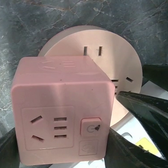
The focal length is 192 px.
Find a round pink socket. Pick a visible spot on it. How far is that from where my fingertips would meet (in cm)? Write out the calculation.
Where the fingertips would meet: pixel (62, 131), depth ≈ 14.9 cm
Round pink socket: pixel (122, 58), depth ≈ 16.4 cm
Forward = object depth - fingertip depth = 16.4 - 14.9 = 1.5 cm
Right of the fingertips ≈ 5.1 cm
Down from the fingertips ≈ -6.0 cm
Total distance = √(forward² + right² + down²) = √(1.5² + 5.1² + (-6.0)²) = 8.0 cm
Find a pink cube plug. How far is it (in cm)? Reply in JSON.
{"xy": [61, 115], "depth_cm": 11.2}
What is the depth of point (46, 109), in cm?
10.9
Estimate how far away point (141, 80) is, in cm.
17.7
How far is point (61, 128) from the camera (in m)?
0.116
